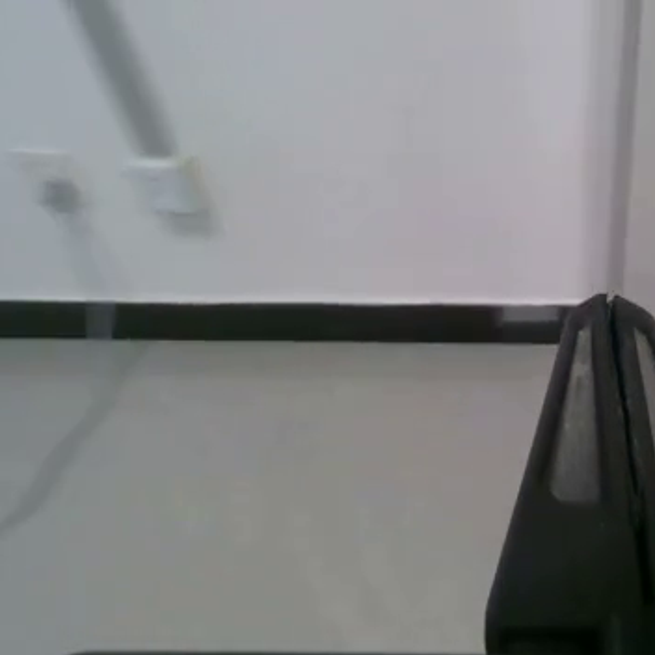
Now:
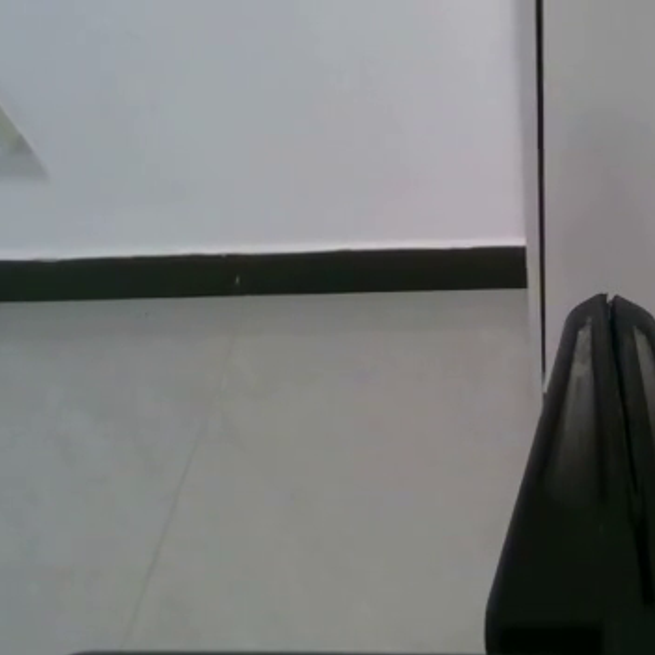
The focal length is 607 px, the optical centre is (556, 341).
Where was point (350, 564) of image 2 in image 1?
[440, 554]
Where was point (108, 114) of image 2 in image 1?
[282, 186]
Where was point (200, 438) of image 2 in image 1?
[314, 448]
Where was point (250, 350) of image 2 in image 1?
[358, 382]
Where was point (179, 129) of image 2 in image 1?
[332, 199]
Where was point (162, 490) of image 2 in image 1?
[282, 487]
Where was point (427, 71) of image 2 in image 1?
[528, 159]
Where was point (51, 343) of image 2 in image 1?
[195, 370]
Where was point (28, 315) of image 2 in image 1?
[179, 348]
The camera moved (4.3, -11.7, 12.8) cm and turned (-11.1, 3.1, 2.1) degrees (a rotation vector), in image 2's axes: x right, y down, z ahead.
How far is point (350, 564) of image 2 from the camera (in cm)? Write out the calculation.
Same point in image 1: (440, 554)
Lens distortion: small
Corrected for the turn = (440, 554) rotated by (11.1, -3.1, -2.1) degrees = (417, 435)
Parallax in y = 435 - 564 = -129 px
Pixels from centre = 435 - 341 = 94 px
Depth = (focal length * move down - pixels from centre * move ahead) / parallax = (607 * (-11.7) - 94 * 12.8) / (-129) = (-7101.9 - 1203.2) / (-129) = -8305.1 / (-129) = 64.4 cm
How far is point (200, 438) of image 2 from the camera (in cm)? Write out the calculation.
Same point in image 1: (314, 448)
Lens distortion: small
Corrected for the turn = (314, 448) rotated by (11.1, -3.1, -2.1) degrees = (281, 340)
Parallax in y = 340 - 438 = -98 px
Pixels from centre = 340 - 341 = -1 px
Depth = (focal length * move down - pixels from centre * move ahead) / parallax = (607 * (-11.7) - (-1) * 12.8) / (-98) = (-7101.9 - (-12.8)) / (-98) = -7089.1 / (-98) = 72.3 cm
